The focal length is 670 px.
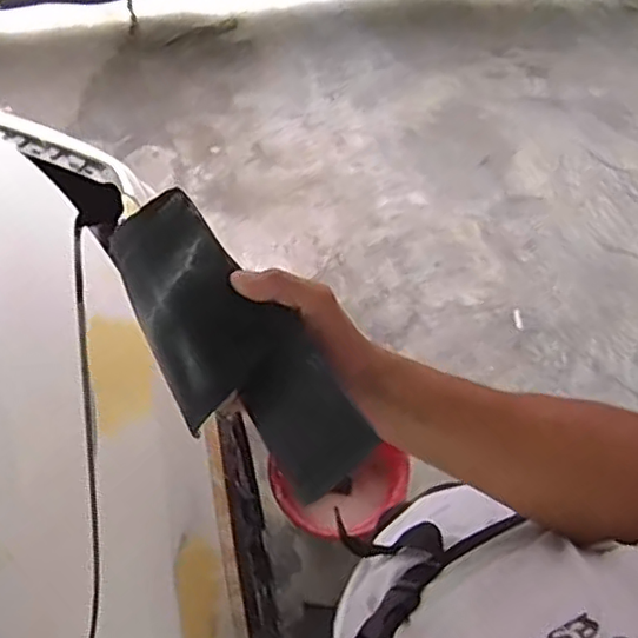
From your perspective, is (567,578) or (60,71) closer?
(567,578)

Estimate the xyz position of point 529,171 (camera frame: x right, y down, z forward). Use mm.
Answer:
(563, -396, 1808)

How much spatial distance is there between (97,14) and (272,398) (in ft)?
6.31

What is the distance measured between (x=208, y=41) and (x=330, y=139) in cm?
50.6

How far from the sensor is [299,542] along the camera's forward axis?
146.2cm

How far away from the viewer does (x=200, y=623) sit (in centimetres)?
66.3

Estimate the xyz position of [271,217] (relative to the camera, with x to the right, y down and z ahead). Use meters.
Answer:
(-0.130, -0.277, 1.839)

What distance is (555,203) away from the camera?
1770 millimetres

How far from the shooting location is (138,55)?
6.230 ft

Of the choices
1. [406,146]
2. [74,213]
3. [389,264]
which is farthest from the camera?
[406,146]

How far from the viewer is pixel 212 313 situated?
418mm

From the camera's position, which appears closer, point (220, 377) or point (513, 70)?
point (220, 377)

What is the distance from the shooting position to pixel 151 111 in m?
1.83

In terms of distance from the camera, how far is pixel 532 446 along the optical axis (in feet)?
1.45

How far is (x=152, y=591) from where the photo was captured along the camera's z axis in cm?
62.0

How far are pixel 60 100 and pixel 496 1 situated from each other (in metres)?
1.31

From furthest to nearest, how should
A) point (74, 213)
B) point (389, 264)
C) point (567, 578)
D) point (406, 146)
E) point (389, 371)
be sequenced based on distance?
point (406, 146)
point (389, 264)
point (74, 213)
point (389, 371)
point (567, 578)

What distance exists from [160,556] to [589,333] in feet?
4.24

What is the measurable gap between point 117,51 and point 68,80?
0.577ft

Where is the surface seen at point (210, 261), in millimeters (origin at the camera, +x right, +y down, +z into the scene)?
(-69, -36, 425)

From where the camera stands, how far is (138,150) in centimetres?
184.1

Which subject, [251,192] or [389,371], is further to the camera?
[251,192]

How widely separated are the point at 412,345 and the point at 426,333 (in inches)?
1.86
